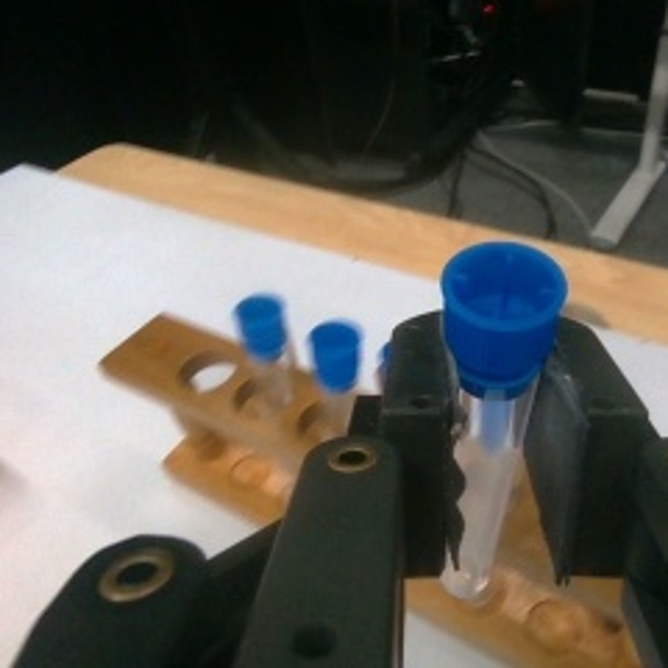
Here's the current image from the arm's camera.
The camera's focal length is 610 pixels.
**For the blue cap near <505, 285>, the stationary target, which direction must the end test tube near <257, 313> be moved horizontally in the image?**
right

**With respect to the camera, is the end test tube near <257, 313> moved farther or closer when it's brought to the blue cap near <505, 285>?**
closer

